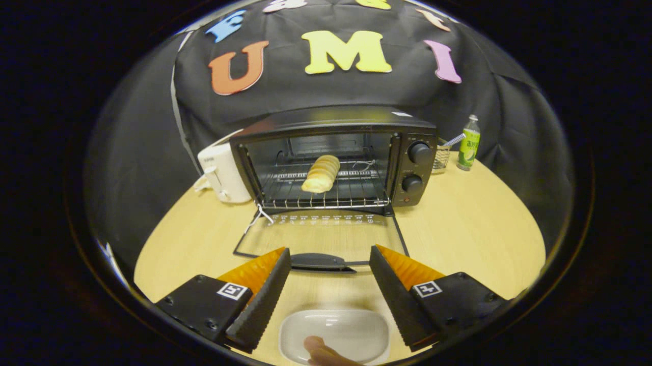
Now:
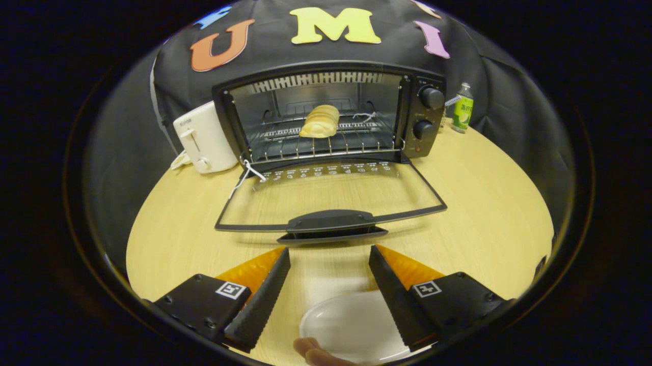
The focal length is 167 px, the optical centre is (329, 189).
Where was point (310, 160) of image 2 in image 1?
[309, 209]
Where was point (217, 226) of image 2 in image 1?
[234, 253]
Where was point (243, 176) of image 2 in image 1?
[257, 215]
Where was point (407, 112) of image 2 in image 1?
[396, 168]
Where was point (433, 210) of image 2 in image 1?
hidden
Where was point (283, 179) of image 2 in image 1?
[287, 222]
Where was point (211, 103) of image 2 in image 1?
[229, 149]
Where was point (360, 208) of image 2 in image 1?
[344, 250]
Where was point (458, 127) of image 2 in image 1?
[463, 164]
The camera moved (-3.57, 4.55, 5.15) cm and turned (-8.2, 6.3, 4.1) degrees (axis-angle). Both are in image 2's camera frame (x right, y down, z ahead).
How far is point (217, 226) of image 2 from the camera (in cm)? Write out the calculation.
Same point in image 1: (234, 253)
Lens distortion: too large to triangulate
Depth ≈ 14.2 cm
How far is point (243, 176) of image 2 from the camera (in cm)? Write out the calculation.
Same point in image 1: (257, 215)
Lens distortion: too large to triangulate
Depth ≈ 21.1 cm
